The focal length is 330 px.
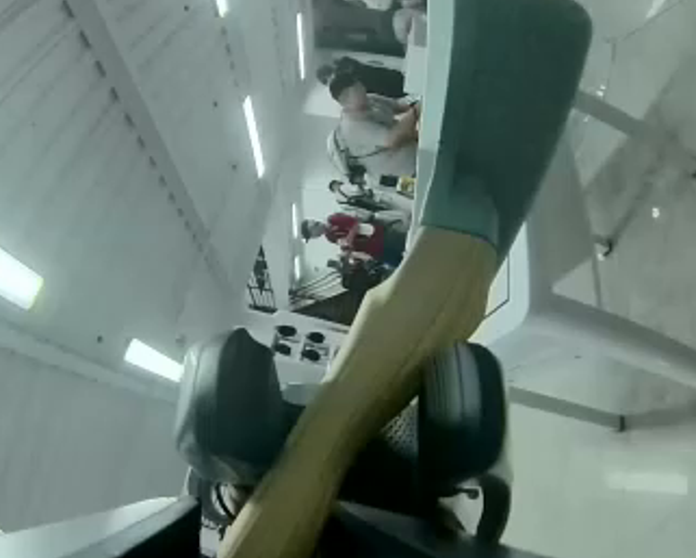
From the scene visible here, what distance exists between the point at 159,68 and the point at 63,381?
2.757m

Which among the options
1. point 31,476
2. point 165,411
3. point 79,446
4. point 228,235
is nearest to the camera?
point 31,476

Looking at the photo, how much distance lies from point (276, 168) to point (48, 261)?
4321 mm

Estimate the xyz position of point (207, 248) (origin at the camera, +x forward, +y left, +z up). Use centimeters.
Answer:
(387.5, 172.5, 42.6)

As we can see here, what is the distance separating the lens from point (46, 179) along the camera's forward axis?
4.904 feet

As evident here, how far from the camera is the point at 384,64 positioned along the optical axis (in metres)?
6.358

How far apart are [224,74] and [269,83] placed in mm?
1303

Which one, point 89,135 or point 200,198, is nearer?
point 89,135

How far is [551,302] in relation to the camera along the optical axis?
48.3cm

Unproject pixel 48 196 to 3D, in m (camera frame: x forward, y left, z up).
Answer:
(1.530, 1.795, 0.619)

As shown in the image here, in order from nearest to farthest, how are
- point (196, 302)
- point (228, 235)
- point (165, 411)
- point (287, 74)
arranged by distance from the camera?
1. point (165, 411)
2. point (196, 302)
3. point (228, 235)
4. point (287, 74)

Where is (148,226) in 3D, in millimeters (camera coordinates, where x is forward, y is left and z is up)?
(2689, 1792, 549)

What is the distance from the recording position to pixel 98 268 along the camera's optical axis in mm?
2077

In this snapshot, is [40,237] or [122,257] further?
[122,257]

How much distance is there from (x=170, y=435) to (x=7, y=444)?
258.6 centimetres

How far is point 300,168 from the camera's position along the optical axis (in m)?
5.653

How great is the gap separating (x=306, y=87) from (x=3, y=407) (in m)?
6.123

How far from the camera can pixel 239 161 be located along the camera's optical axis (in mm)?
4496

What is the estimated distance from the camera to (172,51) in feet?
8.293

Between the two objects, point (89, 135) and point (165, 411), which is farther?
point (165, 411)

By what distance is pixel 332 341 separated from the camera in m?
4.378

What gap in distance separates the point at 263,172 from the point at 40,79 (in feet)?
12.142

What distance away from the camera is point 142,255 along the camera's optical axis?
8.678 feet
